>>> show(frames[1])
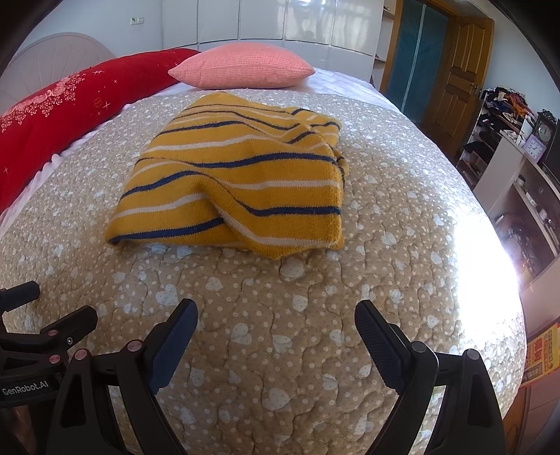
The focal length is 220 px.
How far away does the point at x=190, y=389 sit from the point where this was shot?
10.2 centimetres.
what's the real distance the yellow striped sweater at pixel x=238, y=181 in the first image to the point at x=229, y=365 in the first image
12.9 centimetres.
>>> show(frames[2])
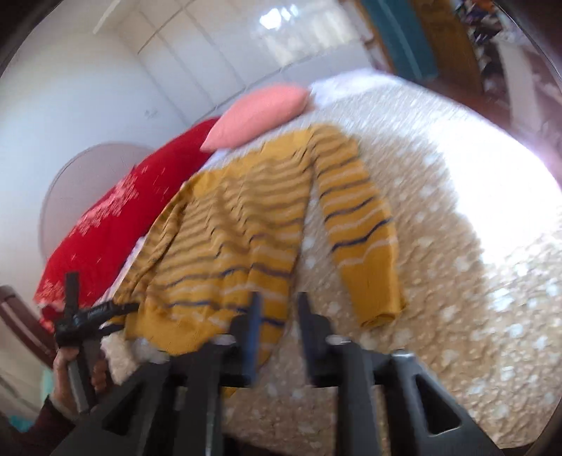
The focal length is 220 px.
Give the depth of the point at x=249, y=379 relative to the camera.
6.5 centimetres.
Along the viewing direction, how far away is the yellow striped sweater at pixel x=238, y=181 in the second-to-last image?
15.8 centimetres.
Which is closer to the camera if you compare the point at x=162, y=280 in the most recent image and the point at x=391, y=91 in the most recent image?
The point at x=162, y=280 in the most recent image.
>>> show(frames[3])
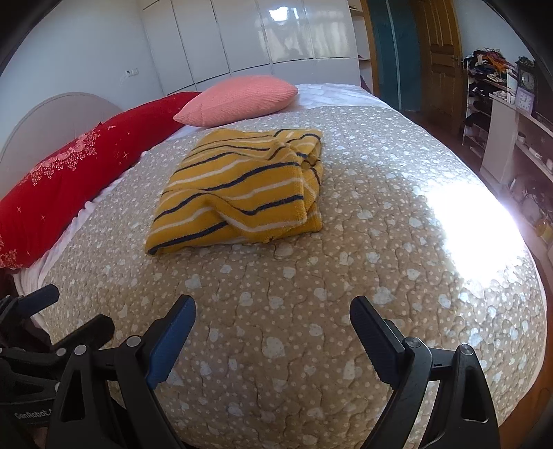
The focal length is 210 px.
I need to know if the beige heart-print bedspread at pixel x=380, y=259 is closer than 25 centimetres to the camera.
Yes.
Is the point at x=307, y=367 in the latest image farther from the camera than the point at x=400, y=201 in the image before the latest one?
No.
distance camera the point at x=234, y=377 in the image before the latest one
6.4 centimetres.
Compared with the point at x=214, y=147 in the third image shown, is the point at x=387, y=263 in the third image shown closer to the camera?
Yes.
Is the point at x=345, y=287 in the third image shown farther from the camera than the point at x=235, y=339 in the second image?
Yes.
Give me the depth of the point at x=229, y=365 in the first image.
11.3 centimetres.
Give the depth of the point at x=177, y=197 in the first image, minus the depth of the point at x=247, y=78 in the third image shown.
-41.8 centimetres.
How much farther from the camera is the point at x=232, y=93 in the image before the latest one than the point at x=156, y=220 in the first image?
171.4 centimetres.
